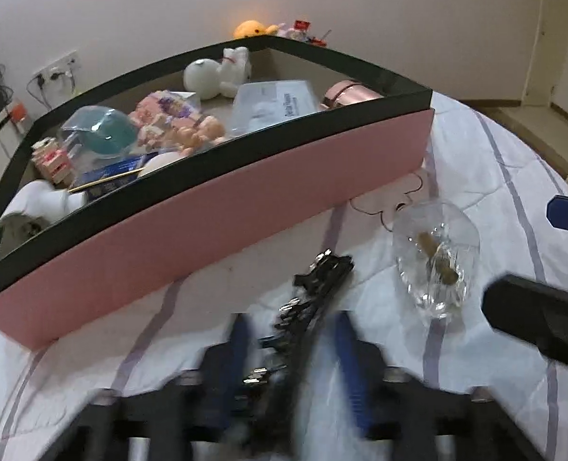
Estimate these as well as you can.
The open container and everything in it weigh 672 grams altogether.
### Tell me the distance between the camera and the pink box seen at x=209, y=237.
5.2 inches

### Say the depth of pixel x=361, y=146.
5.6 inches

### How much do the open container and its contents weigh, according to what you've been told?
The open container and its contents weigh 672 grams.

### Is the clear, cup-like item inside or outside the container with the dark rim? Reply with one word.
Outside

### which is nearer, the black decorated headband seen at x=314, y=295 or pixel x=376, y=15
The black decorated headband seen at x=314, y=295

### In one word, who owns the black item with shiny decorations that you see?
Unknown

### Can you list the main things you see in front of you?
I see a pink box with a black rim holding assorted small items, a black object with shiny decorations, a clear cup-like item and a striped white cloth.

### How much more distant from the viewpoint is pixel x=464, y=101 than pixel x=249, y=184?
67.0 inches

